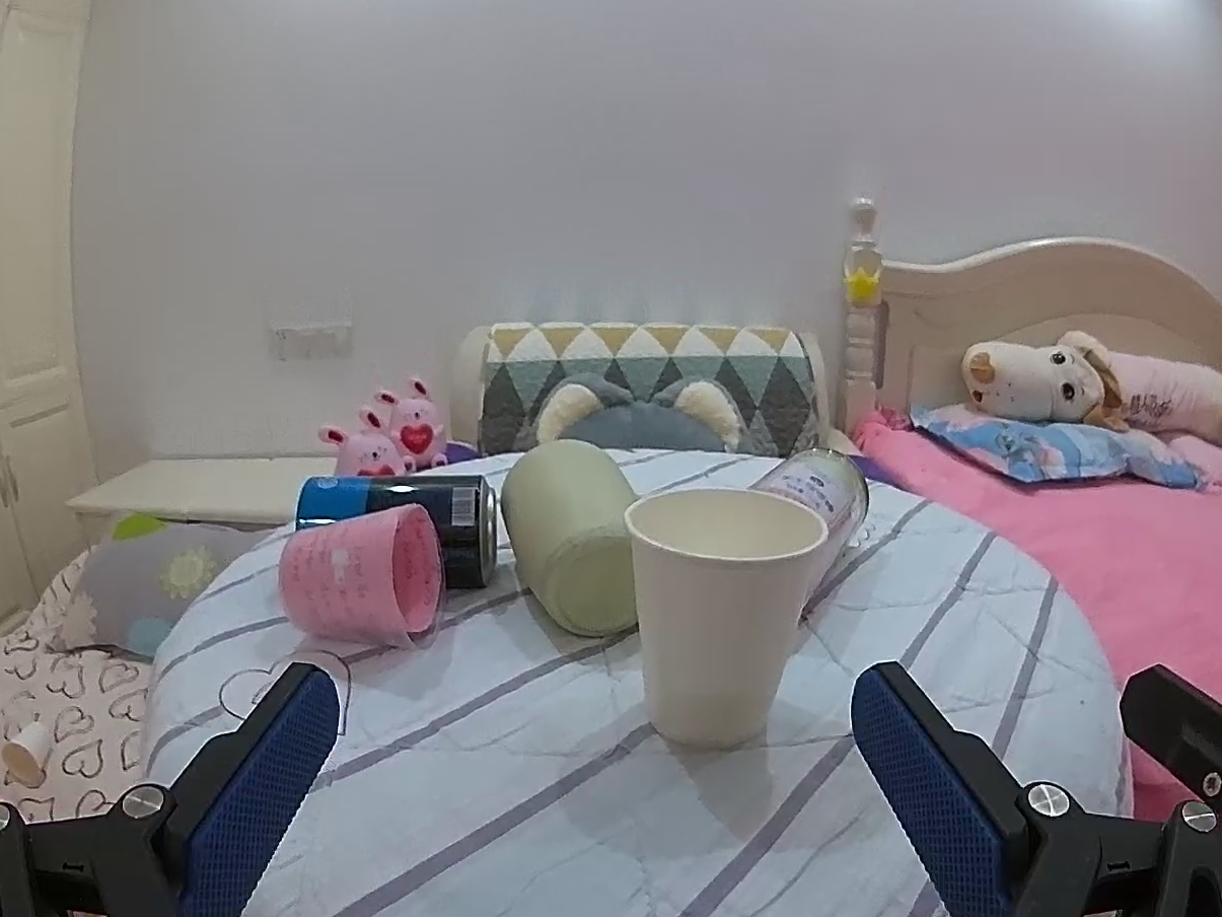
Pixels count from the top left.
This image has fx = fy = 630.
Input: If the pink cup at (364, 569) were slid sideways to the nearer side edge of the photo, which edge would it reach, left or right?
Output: Left
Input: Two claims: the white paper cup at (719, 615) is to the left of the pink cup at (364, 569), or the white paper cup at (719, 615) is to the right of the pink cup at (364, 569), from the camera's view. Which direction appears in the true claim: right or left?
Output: Right
